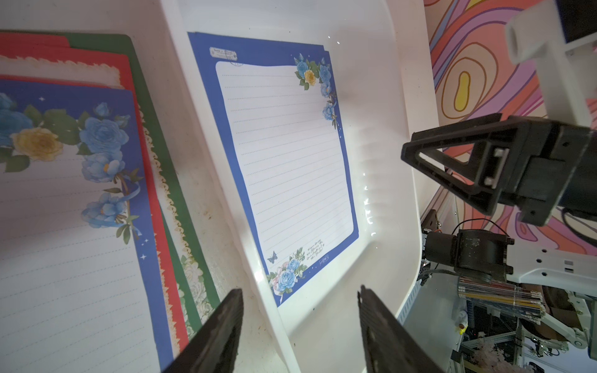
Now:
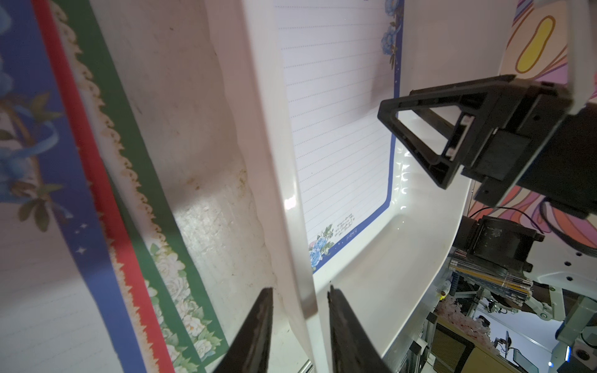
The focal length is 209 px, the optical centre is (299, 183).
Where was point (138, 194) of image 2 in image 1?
[175, 221]
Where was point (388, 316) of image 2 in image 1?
hidden
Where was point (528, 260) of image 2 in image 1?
[507, 263]
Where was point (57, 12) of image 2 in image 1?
[146, 131]
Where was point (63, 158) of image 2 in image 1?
[140, 200]
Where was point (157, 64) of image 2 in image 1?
[188, 147]
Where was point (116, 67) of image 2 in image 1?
[168, 151]
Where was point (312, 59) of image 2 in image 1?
[278, 130]
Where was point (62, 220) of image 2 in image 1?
[136, 236]
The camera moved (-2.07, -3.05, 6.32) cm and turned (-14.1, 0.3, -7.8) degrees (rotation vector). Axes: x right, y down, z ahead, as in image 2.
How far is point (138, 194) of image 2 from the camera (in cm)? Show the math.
Same point in image 1: (175, 221)
Lens distortion: small
Without the rotation = (175, 221) rotated by (14.1, -0.3, 7.8) degrees = (174, 152)
Parallax in y = 152 - 194 = -42 px
Pixels from centre = 152 - 183 = -31 px
Depth = (focal length * move down - pixels from centre * move ahead) / parallax = (209 * (-3.05) - (-31) * 6.32) / (-42) = (-637.45 - (-195.92)) / (-42) = -441.53 / (-42) = 10.5 cm
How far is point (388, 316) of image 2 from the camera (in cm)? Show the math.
Same point in image 1: hidden, so can't triangulate
Depth by eye ≈ 21.6 cm
